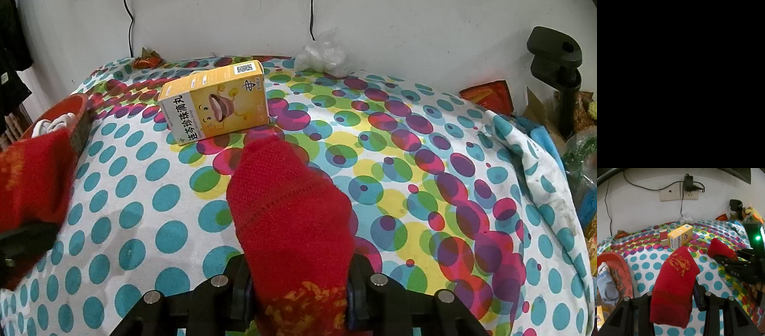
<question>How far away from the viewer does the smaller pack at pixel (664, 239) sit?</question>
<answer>23.7 centimeters.</answer>
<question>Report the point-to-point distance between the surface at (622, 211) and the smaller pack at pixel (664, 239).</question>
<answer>25.4 centimeters.</answer>
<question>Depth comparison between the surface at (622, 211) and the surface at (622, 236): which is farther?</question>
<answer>The surface at (622, 236).</answer>
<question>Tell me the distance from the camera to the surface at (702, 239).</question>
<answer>28.3 centimeters.</answer>
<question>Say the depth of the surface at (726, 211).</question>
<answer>38.2 centimeters.</answer>
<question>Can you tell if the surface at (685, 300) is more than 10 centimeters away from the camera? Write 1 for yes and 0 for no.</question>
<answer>0</answer>
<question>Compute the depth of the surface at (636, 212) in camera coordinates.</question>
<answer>28.0 centimeters.</answer>
